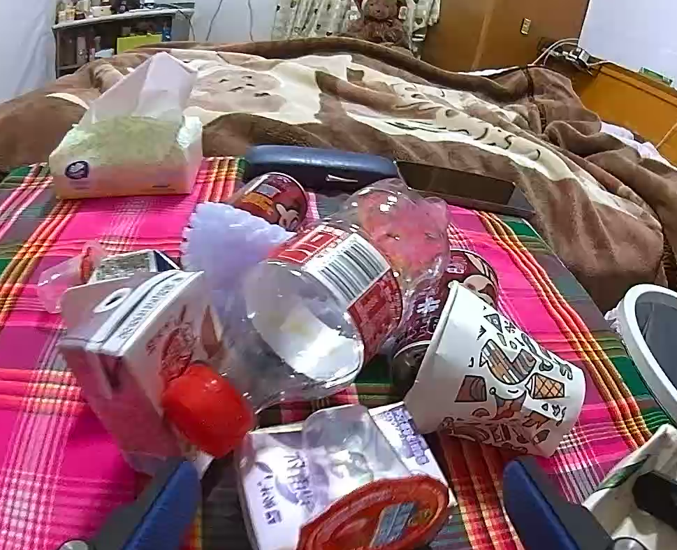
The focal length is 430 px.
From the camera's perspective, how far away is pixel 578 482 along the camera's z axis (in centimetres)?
17.9

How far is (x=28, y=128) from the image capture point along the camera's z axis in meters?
0.49

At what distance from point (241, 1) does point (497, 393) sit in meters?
2.74

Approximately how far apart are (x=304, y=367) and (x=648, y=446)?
0.15 meters

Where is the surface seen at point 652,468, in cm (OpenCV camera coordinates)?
(13.9, 7.9, 13.7)

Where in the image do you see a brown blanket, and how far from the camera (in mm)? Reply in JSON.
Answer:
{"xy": [428, 112], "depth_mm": 964}

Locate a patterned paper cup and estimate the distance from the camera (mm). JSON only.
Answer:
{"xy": [498, 370], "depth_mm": 168}

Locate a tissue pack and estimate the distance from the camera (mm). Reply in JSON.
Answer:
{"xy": [128, 154], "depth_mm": 335}

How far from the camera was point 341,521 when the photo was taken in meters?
0.10

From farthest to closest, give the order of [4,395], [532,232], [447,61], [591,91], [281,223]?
[447,61] > [591,91] > [532,232] > [281,223] > [4,395]

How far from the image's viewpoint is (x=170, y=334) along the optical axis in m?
0.14

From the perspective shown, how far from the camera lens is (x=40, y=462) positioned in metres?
0.15

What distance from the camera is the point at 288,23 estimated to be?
2.24m

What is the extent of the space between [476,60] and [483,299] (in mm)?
2020

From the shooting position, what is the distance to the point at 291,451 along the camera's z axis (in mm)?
140

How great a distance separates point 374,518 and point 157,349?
0.09 m

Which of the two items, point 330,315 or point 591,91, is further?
point 591,91

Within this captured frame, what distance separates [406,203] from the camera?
0.20 metres

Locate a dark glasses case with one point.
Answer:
(316,164)

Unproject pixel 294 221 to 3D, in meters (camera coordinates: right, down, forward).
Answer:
(-0.029, -0.036, 0.287)

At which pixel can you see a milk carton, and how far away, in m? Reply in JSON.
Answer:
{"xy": [135, 342], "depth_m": 0.120}

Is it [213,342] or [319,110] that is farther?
[319,110]

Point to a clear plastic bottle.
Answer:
(316, 300)
